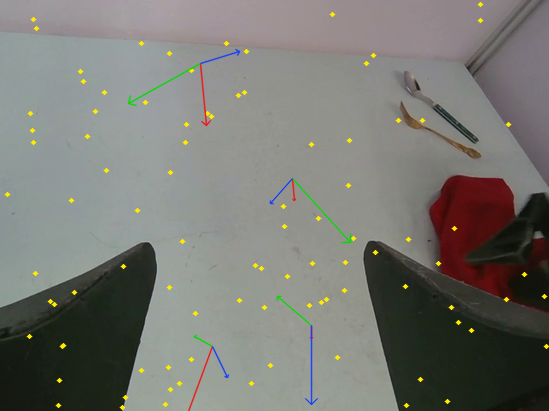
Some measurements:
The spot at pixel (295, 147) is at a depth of 24.8 inches.
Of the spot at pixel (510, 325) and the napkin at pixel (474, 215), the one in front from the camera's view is the spot at pixel (510, 325).
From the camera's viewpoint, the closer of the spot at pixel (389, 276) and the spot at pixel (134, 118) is the spot at pixel (389, 276).
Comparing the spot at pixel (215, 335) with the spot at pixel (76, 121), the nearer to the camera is the spot at pixel (215, 335).
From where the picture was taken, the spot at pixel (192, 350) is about 16.7 inches away.
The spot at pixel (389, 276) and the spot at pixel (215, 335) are 14.2 inches apart.
